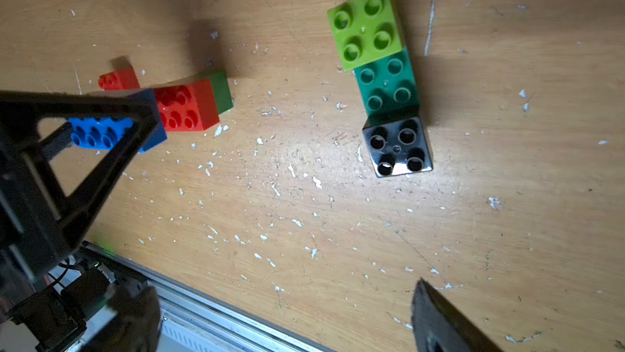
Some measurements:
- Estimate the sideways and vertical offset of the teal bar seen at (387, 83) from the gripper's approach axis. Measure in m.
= 0.062 to the right, then 0.042 up
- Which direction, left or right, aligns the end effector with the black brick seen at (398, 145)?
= right
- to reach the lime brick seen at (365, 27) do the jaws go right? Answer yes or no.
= Yes.
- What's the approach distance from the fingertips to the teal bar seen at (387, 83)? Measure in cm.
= 9.9
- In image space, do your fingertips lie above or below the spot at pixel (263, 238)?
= Below.
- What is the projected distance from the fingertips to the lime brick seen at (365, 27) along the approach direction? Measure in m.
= 0.089
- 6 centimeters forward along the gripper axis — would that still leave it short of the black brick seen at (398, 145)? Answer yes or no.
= Yes.
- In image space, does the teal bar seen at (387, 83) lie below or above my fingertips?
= Above.
